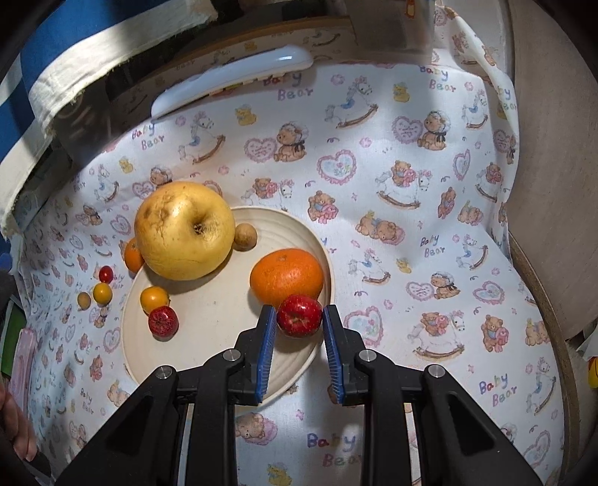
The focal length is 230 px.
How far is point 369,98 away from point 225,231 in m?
0.163

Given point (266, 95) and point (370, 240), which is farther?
point (370, 240)

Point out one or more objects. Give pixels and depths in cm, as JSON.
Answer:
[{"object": "orange", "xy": [287, 277], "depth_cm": 14.2}, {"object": "bear-print desk", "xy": [411, 187], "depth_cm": 18.4}, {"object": "small red fruit", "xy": [300, 315], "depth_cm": 11.9}, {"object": "cream plate", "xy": [224, 337], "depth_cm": 16.1}, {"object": "big yellow pomelo", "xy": [185, 230], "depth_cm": 15.3}]

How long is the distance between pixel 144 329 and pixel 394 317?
21.8 cm

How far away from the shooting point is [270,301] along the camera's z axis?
144 millimetres

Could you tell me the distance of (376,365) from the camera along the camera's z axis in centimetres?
7.1

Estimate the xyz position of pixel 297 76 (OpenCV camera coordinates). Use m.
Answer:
(-0.001, -0.132, 0.135)

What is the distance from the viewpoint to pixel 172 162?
177 mm

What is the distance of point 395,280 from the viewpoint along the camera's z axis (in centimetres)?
19.8

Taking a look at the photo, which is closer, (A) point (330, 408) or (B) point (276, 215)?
(A) point (330, 408)

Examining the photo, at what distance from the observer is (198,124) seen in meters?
0.155

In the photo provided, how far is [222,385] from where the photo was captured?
6.1 centimetres

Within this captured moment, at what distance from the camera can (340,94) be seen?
0.148 m

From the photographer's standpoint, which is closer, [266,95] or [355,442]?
[355,442]

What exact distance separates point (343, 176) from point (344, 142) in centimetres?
3.2

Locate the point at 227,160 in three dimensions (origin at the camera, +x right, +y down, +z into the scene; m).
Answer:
(-0.064, -0.081, 0.186)

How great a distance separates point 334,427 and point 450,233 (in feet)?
0.719

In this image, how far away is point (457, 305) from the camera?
0.513 feet
